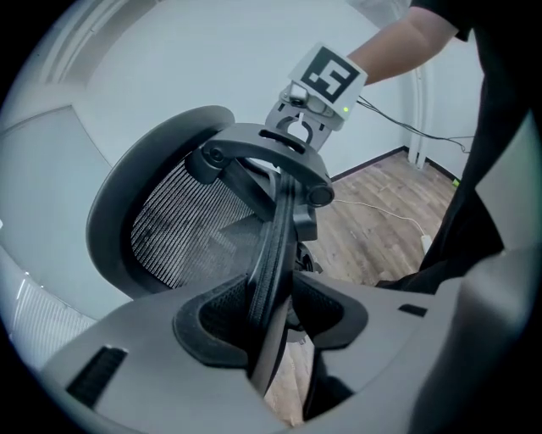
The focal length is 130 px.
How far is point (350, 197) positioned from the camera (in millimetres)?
1439

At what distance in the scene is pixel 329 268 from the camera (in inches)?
40.15

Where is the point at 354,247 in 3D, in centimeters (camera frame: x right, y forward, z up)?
(76.0, 103.7, -30.2)

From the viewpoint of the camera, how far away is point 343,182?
1646mm

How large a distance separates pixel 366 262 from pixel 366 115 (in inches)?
62.51

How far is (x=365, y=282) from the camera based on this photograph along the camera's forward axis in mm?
798

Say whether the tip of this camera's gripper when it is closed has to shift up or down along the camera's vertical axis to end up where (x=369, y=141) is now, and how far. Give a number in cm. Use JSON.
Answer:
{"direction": "up", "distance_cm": 103.5}

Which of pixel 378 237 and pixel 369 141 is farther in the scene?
pixel 369 141

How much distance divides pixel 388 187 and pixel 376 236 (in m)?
0.750

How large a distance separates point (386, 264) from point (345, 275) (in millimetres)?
358

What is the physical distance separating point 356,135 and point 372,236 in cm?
120.1

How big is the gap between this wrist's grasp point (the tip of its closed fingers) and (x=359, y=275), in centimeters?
111.1

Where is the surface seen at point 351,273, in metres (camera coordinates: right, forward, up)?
(0.660, 0.899, -0.481)

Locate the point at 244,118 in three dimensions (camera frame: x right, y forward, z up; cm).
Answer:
(-23.3, 91.8, 82.2)

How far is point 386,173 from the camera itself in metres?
1.343

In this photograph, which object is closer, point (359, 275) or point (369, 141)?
point (359, 275)

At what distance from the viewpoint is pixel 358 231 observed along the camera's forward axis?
1119mm

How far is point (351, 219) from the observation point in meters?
1.247

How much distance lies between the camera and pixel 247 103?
33.21 inches

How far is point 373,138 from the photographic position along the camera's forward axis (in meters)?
1.272

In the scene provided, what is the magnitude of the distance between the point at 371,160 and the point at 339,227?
124.9cm

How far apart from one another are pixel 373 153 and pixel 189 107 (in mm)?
2269

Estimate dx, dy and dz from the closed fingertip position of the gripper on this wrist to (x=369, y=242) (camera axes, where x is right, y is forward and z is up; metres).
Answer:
(0.886, 0.878, -0.200)
